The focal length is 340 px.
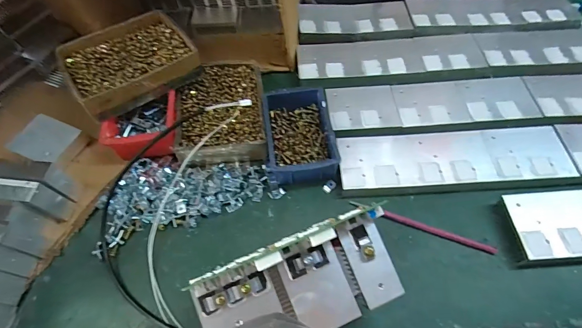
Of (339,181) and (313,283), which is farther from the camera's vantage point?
(339,181)

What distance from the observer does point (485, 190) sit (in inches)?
18.28

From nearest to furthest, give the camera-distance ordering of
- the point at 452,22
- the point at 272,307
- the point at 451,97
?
the point at 272,307, the point at 451,97, the point at 452,22

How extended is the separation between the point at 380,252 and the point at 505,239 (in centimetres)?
21.9

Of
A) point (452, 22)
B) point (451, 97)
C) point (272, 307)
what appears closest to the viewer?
point (272, 307)

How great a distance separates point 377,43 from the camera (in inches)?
24.10

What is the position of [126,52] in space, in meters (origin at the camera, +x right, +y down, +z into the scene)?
(-0.255, -0.172, 0.526)

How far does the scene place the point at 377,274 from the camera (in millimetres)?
326

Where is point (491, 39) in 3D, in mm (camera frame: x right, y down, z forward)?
(359, -223, 609)

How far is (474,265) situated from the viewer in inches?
16.88

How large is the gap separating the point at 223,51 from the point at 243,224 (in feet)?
1.060

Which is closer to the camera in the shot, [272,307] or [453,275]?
[272,307]

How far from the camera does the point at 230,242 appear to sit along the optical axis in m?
0.451

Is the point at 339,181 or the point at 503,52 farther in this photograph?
the point at 503,52

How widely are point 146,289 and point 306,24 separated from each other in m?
0.512

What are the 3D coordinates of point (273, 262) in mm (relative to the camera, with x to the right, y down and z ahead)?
(-15, 84, 288)

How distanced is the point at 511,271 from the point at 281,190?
12.00 inches

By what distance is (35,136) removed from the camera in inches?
19.81

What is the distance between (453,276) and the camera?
423 mm

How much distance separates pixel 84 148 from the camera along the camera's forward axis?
1.686ft

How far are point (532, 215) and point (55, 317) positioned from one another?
1.957 feet

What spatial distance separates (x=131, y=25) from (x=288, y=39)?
25.2 cm

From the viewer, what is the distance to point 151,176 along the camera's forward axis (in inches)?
19.47
